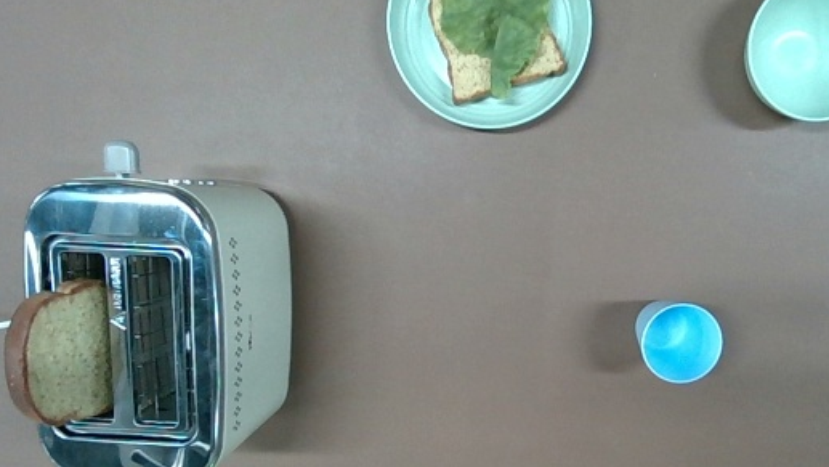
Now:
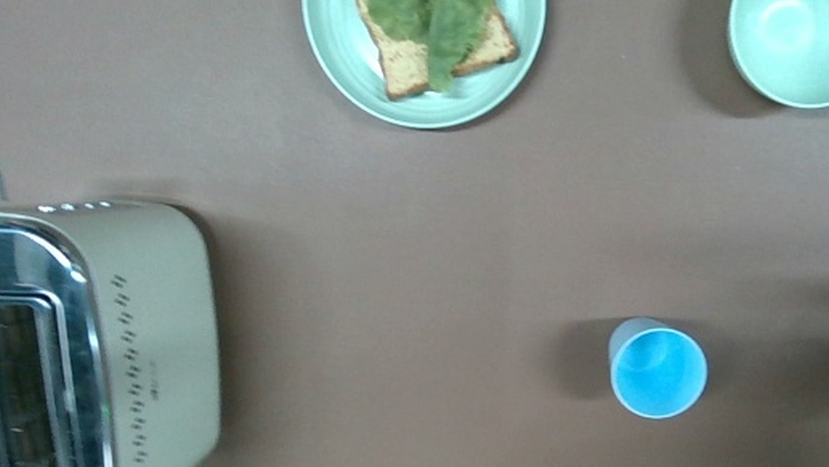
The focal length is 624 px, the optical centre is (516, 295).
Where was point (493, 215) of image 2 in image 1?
[538, 207]
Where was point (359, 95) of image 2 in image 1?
[430, 99]
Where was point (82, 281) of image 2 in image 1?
[209, 239]
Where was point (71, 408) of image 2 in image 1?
[191, 347]
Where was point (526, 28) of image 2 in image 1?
[574, 47]
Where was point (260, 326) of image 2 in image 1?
[329, 298]
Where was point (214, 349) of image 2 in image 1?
[289, 315]
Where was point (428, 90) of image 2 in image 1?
[489, 97]
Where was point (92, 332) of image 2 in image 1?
[214, 283]
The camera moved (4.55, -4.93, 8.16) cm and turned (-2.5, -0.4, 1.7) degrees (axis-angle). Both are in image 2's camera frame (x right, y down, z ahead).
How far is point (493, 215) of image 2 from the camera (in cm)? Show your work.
In image 1: (538, 207)
Lens distortion: small
Without the rotation = (538, 207) rotated by (2.5, 0.4, -1.7) degrees = (539, 178)
Disparity in x = 539 − 493 = 46 px
Pixels from centre = 539 − 516 = 23 px
Depth = (focal length × move right − pixels from centre × move ahead) ÷ disparity = (624 × 4.55 − 23 × 8.16) ÷ 46 = (2839.2 − 187.68) ÷ 46 = 2651.52 ÷ 46 = 57.6 cm
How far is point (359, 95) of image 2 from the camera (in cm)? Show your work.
In image 1: (430, 99)
Lens distortion: small
Without the rotation = (430, 99) rotated by (2.5, 0.4, -1.7) degrees = (427, 71)
Disparity in x = 427 − 359 = 68 px
Pixels from centre = 427 − 516 = -89 px
Depth = (focal length × move right − pixels from centre × move ahead) ÷ disparity = (624 × 4.55 − (-89) × 8.16) ÷ 68 = (2839.2 − (-726.24)) ÷ 68 = 3565.44 ÷ 68 = 52.4 cm
